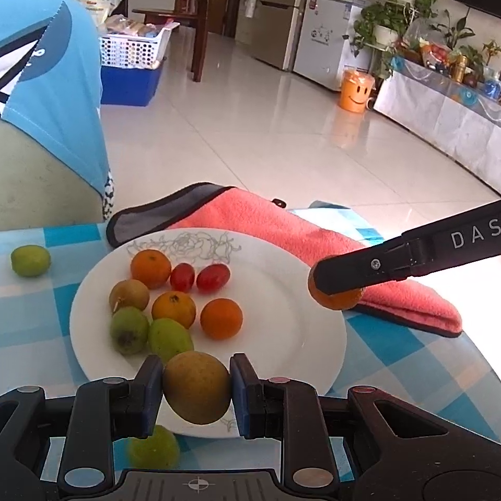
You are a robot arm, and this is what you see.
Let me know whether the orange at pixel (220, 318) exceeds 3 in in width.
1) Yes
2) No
2)
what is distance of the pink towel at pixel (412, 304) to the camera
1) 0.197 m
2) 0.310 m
2)
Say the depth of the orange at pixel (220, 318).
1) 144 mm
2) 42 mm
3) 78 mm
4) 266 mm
4)
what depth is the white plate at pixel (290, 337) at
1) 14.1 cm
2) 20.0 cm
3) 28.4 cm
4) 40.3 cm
3)
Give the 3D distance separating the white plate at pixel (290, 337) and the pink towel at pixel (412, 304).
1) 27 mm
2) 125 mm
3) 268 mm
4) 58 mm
2)
